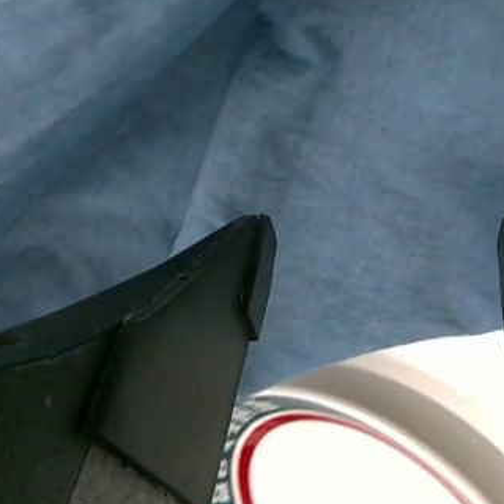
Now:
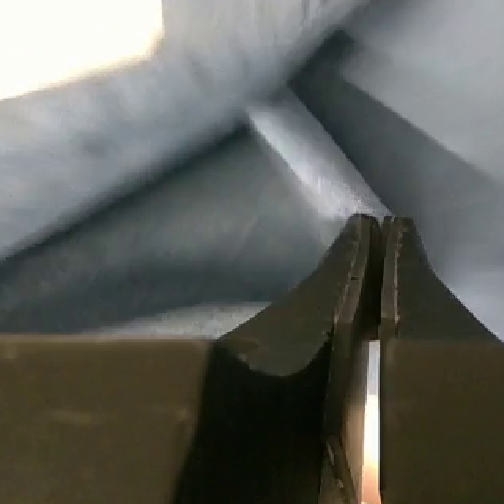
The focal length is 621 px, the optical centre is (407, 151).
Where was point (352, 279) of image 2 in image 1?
on the gripper
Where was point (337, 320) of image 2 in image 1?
on the gripper
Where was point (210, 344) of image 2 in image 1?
on the gripper
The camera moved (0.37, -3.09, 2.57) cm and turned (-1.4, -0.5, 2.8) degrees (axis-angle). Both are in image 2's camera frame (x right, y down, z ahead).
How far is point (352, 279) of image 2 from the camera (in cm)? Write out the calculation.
In image 1: it moves with the camera, so can't triangulate
Depth by eye: about 10.2 cm
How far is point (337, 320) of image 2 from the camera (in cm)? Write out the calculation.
In image 1: it moves with the camera, so can't triangulate
Depth by eye: about 8.5 cm
